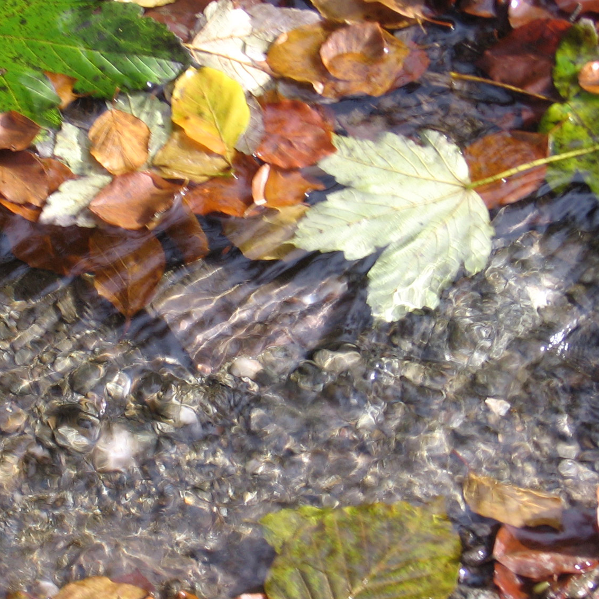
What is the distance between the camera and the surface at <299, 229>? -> ~57.8cm
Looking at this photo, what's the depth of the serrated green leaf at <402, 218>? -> ~56.4cm
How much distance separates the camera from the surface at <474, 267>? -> ~57.7cm
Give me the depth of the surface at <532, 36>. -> ~61.5cm
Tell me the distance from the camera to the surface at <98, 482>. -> ~53.9cm
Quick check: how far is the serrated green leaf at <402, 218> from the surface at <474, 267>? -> ~5.7cm
